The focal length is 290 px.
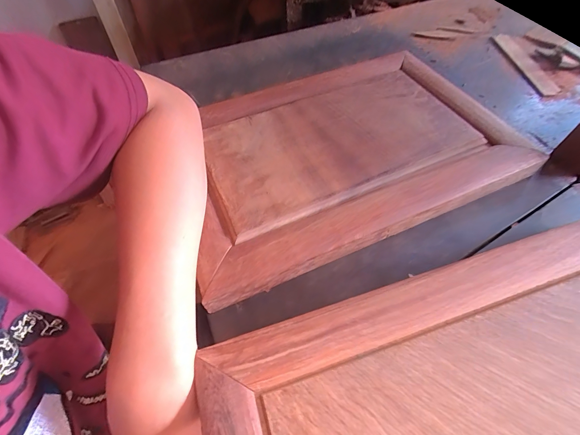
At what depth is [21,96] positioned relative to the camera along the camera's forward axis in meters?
0.174

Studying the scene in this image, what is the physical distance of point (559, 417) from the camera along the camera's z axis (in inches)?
7.27

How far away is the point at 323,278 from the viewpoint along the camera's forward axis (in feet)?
0.874

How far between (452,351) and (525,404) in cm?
4.8

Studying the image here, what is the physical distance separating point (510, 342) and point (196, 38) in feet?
4.433

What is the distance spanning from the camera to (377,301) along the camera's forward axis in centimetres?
22.4

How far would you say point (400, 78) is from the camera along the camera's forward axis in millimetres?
390

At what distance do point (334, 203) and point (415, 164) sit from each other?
99 millimetres

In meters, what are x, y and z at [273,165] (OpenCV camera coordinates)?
(-0.017, -0.053, 0.301)

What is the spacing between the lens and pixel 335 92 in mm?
374

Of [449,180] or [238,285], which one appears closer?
[238,285]

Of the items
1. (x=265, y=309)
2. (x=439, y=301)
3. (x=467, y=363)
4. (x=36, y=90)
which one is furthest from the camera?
(x=265, y=309)

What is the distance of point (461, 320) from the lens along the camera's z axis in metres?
0.220

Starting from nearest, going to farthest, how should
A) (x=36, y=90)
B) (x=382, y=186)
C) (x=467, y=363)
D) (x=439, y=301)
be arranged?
(x=36, y=90) → (x=467, y=363) → (x=439, y=301) → (x=382, y=186)

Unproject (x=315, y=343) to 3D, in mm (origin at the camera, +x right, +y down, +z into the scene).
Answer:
(18, 89, 207)

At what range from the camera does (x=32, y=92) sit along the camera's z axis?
0.591 ft

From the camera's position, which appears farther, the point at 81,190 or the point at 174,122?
the point at 174,122

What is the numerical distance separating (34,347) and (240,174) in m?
0.215

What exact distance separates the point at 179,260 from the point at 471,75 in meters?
0.506

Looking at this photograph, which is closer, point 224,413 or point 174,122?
point 224,413

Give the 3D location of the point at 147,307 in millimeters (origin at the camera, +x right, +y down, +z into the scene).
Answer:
(-96, 61, 198)

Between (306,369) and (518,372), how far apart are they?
0.142 meters

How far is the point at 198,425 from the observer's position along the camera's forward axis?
0.208 m
